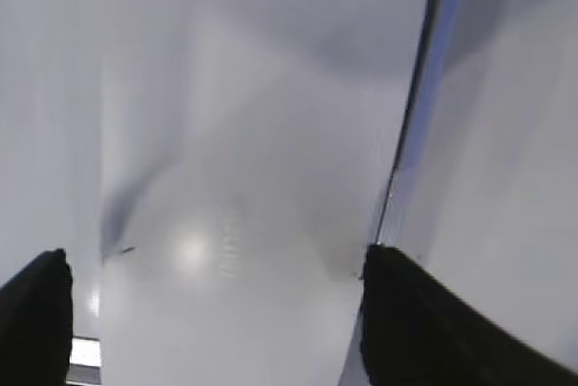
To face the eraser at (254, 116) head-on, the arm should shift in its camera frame up.
